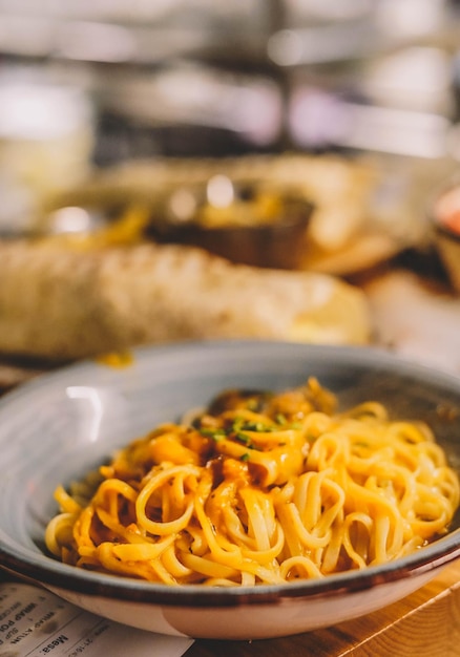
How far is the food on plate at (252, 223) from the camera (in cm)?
118.7
